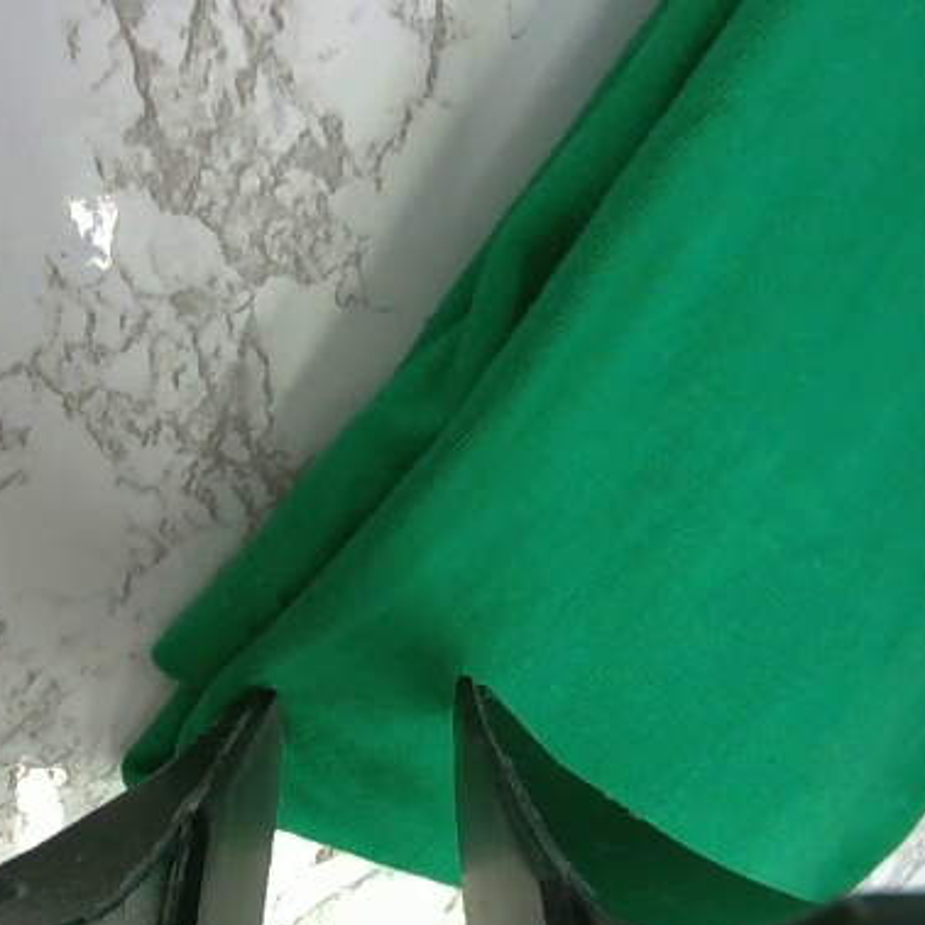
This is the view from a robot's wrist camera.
required lateral move for the green cloth @ x=750, y=458 = right
the green cloth @ x=750, y=458 forward separation from the jaw tips along the gripper's axis = 38 millimeters
